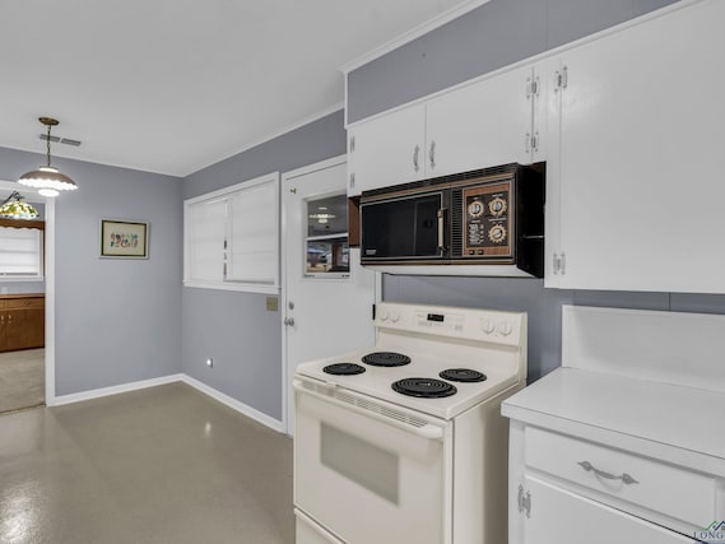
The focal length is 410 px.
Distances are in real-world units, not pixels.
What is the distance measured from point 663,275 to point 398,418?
3.13 ft

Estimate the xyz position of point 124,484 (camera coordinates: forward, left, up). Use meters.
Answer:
(2.46, 1.49, -1.32)

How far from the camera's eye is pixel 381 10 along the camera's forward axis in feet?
5.90

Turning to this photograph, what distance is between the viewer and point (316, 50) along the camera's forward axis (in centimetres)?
210

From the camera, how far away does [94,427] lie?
10.8 ft

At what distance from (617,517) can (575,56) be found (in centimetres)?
144

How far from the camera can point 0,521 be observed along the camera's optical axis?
2.06m

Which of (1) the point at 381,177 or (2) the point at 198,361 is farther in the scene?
(2) the point at 198,361

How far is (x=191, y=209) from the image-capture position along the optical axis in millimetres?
4543

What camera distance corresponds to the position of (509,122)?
1596 millimetres

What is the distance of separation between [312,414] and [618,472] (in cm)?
111

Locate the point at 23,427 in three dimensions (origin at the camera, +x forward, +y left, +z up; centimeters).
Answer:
(329, 286, -131)

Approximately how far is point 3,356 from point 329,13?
22.8ft

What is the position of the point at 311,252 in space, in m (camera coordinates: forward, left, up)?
(3.06, 0.39, 0.15)

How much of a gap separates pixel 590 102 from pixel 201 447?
3145 mm

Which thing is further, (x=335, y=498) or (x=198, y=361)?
(x=198, y=361)

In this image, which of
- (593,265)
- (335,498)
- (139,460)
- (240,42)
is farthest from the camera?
(139,460)

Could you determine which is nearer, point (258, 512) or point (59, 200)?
point (258, 512)

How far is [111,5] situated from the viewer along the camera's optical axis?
170 cm

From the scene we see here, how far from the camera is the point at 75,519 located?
2114 mm

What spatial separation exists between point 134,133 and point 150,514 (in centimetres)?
280

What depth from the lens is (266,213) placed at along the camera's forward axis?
3.51m

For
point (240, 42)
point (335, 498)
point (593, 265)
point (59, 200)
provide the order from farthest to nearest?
point (59, 200) → point (240, 42) → point (335, 498) → point (593, 265)
